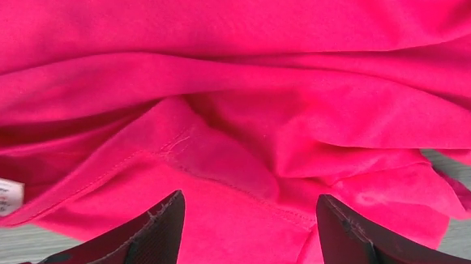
1. How far must the jaws travel forward to reach the level of the white label?
13 millimeters
2. Estimate the straight-line distance from the gripper tips to the red cloth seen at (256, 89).
60 millimeters
3. lateral offset of the white label from the gripper fingers?
Left by 127 millimeters
